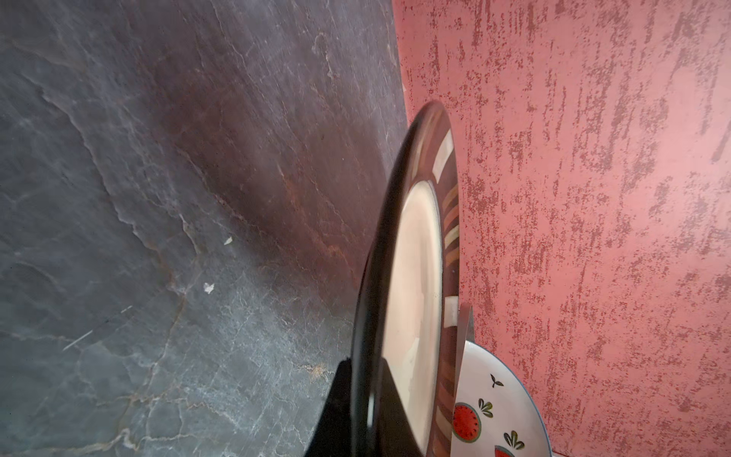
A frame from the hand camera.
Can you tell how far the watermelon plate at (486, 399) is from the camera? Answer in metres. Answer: roughly 0.348 metres
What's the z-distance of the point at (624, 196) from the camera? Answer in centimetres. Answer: roughly 37.8 centimetres
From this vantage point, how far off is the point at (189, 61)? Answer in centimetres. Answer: roughly 14.1 centimetres
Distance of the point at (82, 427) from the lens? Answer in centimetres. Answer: roughly 11.3 centimetres
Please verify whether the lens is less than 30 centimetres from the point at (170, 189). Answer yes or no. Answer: yes
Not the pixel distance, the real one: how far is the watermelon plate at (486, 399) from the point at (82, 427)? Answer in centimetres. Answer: roughly 39.8 centimetres
